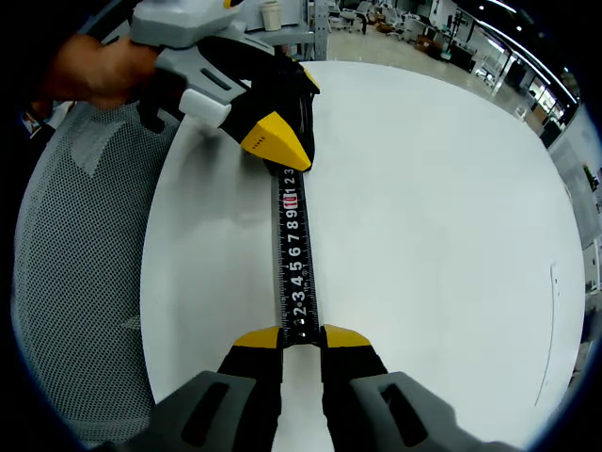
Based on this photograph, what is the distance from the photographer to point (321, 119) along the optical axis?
0.202m

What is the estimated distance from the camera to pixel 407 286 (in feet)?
0.452

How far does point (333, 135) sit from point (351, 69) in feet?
0.675

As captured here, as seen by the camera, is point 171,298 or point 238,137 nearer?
point 238,137

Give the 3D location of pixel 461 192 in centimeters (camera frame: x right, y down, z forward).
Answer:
(17.4, -4.5, 16.6)

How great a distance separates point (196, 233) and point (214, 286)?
0.172ft

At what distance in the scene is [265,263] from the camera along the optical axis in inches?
5.84

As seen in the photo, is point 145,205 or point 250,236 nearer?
point 250,236

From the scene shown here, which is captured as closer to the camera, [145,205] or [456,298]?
[456,298]

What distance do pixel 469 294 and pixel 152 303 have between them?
0.966 feet

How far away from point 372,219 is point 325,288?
0.068 metres

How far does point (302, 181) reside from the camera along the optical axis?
0.493ft

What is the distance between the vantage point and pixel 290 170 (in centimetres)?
15.4

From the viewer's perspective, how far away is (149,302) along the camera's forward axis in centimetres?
13.6

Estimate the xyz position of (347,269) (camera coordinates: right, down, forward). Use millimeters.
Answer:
(33, 28, 145)

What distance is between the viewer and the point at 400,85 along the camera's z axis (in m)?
0.242

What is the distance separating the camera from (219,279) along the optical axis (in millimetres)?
145
